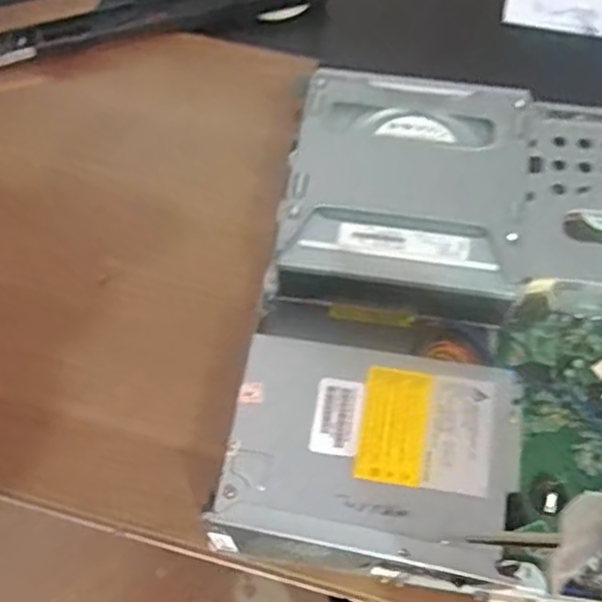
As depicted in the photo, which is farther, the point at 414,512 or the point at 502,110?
the point at 502,110

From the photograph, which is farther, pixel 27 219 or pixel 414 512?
pixel 27 219

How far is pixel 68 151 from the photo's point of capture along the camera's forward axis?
0.567 metres

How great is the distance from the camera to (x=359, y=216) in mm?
447

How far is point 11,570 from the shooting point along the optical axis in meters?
1.055

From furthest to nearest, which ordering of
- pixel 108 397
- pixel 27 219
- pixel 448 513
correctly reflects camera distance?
pixel 27 219, pixel 108 397, pixel 448 513

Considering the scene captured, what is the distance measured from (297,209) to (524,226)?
13.9cm

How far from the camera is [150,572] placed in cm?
105.5

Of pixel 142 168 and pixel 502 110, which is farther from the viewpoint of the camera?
pixel 142 168

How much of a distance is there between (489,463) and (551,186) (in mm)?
194

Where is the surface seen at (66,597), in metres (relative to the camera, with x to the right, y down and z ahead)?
(-0.374, 0.474, 1.043)

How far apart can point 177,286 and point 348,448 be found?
8.23 inches

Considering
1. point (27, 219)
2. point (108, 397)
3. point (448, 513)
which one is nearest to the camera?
point (448, 513)

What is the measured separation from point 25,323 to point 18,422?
75 millimetres

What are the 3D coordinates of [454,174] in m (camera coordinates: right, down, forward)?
(0.097, -0.075, 0.465)

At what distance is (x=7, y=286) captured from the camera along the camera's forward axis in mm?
511

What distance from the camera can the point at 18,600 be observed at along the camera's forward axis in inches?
40.80

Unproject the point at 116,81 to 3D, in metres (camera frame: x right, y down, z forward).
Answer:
(-0.152, -0.173, 0.615)

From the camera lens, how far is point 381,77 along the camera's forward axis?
0.506 meters

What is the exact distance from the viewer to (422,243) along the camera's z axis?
0.437 m

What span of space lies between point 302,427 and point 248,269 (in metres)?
0.181

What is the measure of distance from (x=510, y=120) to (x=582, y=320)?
142 mm

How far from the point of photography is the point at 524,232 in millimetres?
440
